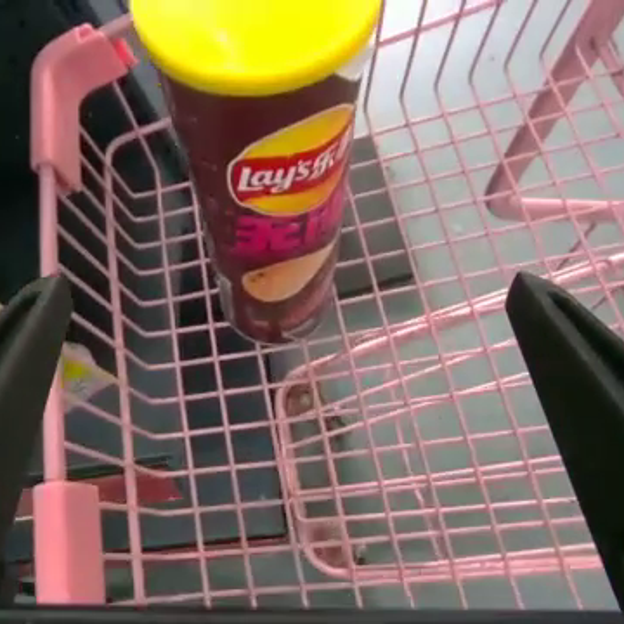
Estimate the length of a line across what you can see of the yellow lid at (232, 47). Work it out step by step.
True span ~ 5.8 cm
Endpoints: (146, 47), (363, 47)
Span in pixels = 363 - 146 = 217 px
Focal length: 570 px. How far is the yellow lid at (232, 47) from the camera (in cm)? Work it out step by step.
Distance = focal length * true span / span in pixels = 570 * 5.8 / 217 = 15.2 cm
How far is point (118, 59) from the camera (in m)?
0.310
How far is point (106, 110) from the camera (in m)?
0.472
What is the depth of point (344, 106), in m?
0.172
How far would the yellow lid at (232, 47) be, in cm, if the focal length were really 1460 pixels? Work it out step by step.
Distance = focal length * true span / span in pixels = 1460 * 5.8 / 217 = 39.0 cm
